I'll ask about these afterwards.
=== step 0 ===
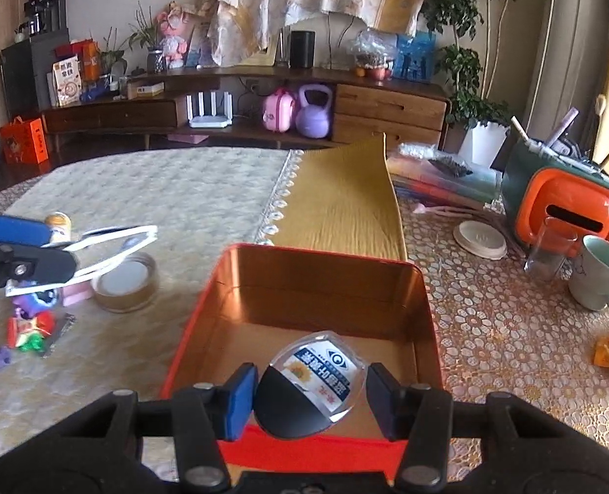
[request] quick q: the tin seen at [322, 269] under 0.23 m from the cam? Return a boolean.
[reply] false
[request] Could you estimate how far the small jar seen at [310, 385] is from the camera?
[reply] ~0.129 m
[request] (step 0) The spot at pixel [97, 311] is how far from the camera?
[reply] ~0.340 m
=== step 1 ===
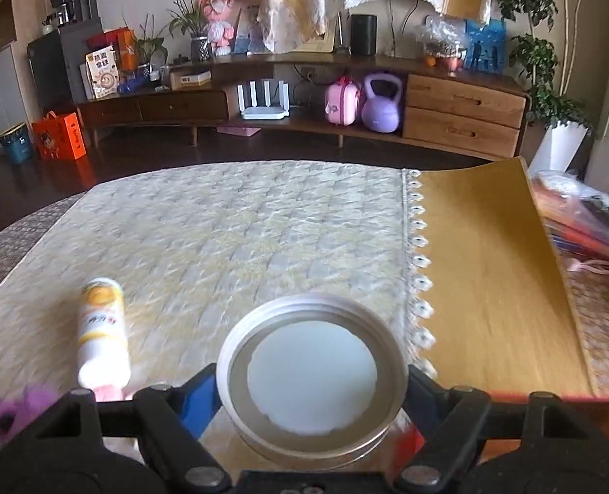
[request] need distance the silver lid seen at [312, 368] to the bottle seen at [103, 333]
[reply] ~0.213 m
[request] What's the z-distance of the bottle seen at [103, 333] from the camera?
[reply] ~0.259 m
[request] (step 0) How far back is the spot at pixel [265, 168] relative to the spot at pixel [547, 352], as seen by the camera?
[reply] ~0.314 m
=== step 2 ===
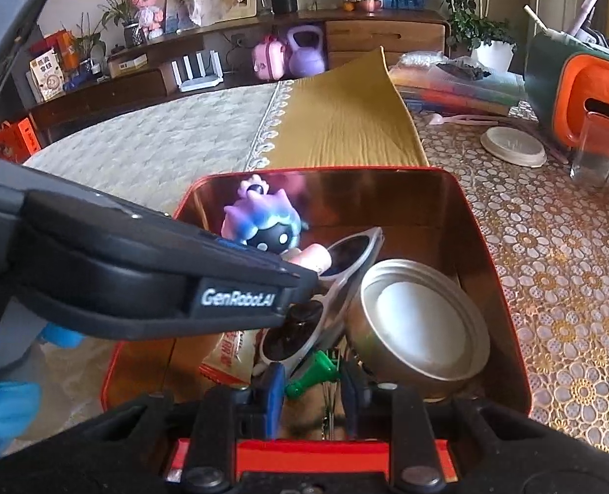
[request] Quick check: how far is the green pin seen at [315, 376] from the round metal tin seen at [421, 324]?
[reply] ~0.059 m
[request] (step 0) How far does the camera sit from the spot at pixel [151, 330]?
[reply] ~0.325 m
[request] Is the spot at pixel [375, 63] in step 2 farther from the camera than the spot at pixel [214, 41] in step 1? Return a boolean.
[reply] false
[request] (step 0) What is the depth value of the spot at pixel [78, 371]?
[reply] ~0.276 m
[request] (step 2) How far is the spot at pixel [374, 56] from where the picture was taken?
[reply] ~0.503 m
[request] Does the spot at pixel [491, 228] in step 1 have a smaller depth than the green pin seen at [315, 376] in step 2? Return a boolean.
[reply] false
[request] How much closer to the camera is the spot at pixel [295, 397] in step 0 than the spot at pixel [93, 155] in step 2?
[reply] 0.365 m
